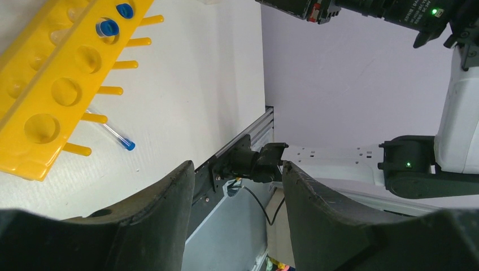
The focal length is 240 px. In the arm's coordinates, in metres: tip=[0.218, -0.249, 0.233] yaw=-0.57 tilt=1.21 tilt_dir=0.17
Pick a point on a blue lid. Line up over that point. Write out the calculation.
Blue lid: at (108, 26)
Spot straight below the gripper: (45, 135)
Gap right in the image ≈ 0.022 m
Gap up in the image ≈ 0.101 m
Image right, in the arm's axes = (cos(yaw), sin(yaw)) = (cos(-0.57), sin(-0.57)) = (0.842, -0.540)
Image up, in the arm's axes = (-sin(yaw), cos(yaw)) = (0.540, 0.842)
Move = gap right × image right + gap up × image up = 0.022 × (0.842, -0.540) + 0.101 × (0.540, 0.842) = (0.073, 0.073) m
Goal = tip + move = (0.218, -0.249) + (0.073, 0.073) = (0.291, -0.176) m
Distance to move = √(0.073² + 0.073²) = 0.103 m
Lined up before the move (within 0.02 m)? 0.103 ≥ 0.02, so no
